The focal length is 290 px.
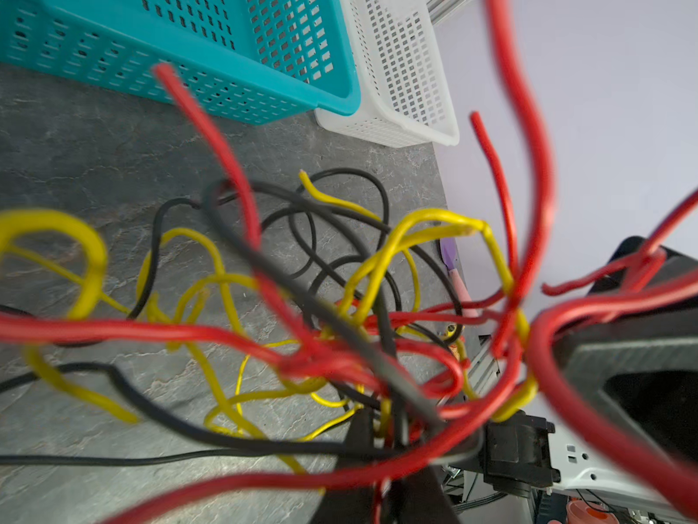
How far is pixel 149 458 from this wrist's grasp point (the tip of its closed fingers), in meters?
0.184

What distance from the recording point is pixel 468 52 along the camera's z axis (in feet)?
2.076

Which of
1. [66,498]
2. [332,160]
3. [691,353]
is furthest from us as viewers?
[332,160]

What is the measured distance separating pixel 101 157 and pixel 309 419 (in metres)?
0.253

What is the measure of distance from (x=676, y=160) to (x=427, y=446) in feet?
2.237

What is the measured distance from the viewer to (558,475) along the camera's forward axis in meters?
0.312

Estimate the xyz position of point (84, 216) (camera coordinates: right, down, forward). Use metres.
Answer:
(-0.164, -0.027, 0.204)

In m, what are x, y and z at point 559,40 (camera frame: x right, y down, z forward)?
(0.408, -0.399, 0.523)

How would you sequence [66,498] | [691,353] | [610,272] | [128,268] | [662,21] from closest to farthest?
[691,353]
[610,272]
[66,498]
[128,268]
[662,21]

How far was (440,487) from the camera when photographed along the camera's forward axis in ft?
0.205

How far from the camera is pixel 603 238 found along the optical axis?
0.515 m

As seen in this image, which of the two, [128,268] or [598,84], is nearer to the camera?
[128,268]

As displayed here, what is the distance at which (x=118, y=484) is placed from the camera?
0.624ft

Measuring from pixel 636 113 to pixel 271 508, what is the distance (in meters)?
0.745

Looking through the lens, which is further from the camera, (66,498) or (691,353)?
(66,498)

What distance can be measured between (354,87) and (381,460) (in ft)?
0.884

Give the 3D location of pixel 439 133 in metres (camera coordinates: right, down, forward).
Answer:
(0.126, -0.165, 0.392)

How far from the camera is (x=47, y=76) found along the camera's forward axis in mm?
206

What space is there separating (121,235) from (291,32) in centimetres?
22.7

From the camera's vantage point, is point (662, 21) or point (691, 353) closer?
point (691, 353)

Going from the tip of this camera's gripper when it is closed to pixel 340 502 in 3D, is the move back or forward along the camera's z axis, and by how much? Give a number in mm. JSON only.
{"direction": "back", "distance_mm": 33}

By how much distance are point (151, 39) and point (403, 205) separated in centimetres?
39.8

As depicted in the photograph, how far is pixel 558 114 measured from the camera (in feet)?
1.765

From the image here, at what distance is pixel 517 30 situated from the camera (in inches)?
22.34

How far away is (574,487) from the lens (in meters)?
0.302

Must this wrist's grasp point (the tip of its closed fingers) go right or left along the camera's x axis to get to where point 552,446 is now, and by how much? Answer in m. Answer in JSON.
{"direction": "right", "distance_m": 0.232}

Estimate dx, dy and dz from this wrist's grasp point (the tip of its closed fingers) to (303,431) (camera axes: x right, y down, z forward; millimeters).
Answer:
(-49, 97, 187)
